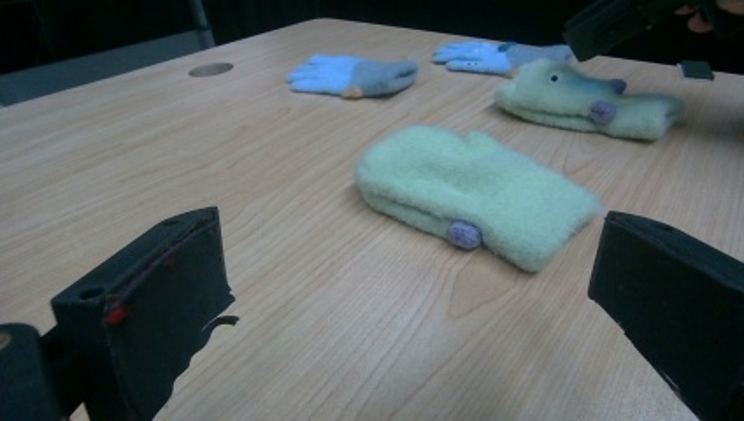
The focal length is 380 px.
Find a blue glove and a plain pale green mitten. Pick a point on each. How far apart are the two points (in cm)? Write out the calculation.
Blue glove: at (350, 76), depth ≈ 35.2 cm
Plain pale green mitten: at (469, 190), depth ≈ 18.8 cm
Difference in the image plane ≈ 13.3 cm
Depth difference = 35.2 − 18.8 = 16.4 cm
Distance = √(difference in the image plane² + depth difference²) = √(13.3² + 16.4²) = 21.1 cm
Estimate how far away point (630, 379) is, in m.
0.128
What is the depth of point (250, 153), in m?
0.270
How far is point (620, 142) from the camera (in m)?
0.253
